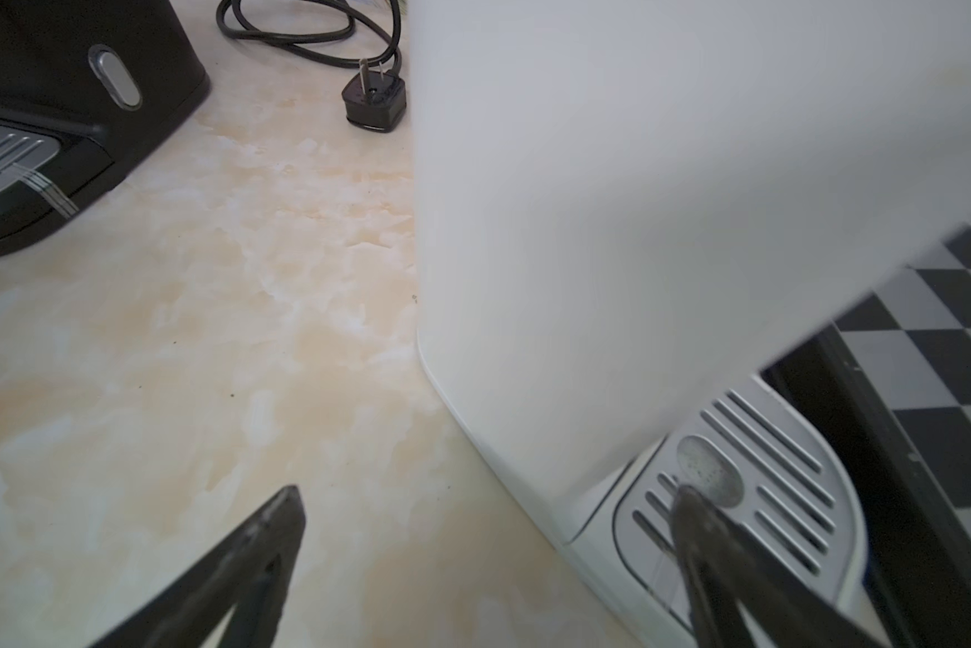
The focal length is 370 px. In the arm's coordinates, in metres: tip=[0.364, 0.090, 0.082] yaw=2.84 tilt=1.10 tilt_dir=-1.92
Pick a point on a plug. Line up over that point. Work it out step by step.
Plug: at (374, 93)
Spot straight below the gripper: (471, 542)
Gap right in the image ≈ -0.081 m
Gap up in the image ≈ 0.261 m
Image right, in the arm's axes = (cos(yaw), sin(yaw)) = (cos(2.84), sin(2.84)) = (-0.955, 0.297)
Image up, in the arm's axes = (-sin(yaw), cos(yaw)) = (-0.297, -0.955)
Move = gap right × image right + gap up × image up = -0.081 × (-0.955, 0.297) + 0.261 × (-0.297, -0.955) = (0.000, -0.273) m
Goal = tip + move = (0.364, 0.090) + (0.000, -0.273) = (0.364, -0.183) m
Length of the move = √(0.000² + (-0.273)²) = 0.273 m
Lined up before moving (within 0.02 m)? 0.273 ≥ 0.02, so no
